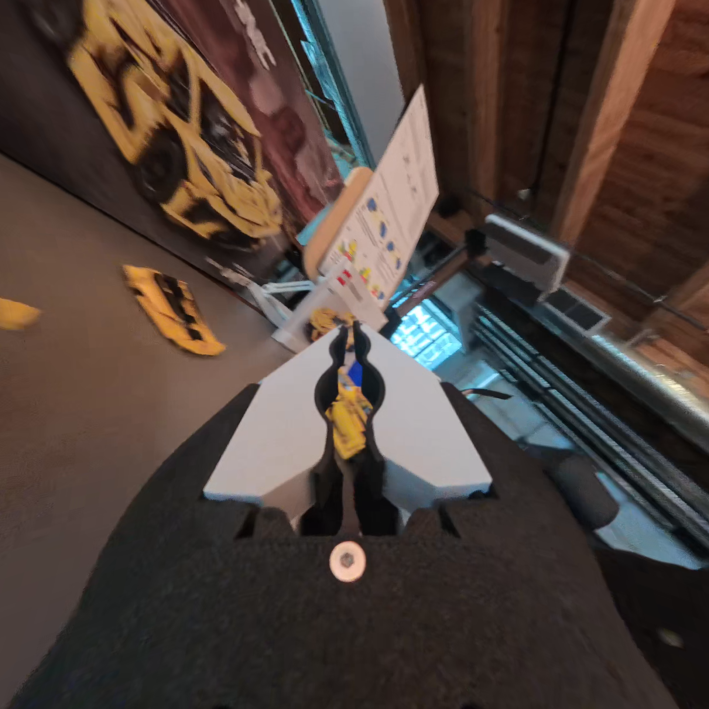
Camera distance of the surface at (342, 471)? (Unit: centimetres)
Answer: The depth is 36.4 cm.
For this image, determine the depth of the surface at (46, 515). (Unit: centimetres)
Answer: That's 11.3 cm.
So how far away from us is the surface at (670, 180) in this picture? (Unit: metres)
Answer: 2.405 m.
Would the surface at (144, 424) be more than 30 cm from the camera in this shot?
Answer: No.
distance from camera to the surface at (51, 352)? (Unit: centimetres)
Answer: About 16.0 cm.
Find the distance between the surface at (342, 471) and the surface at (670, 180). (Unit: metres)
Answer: Estimated: 3.626 m.
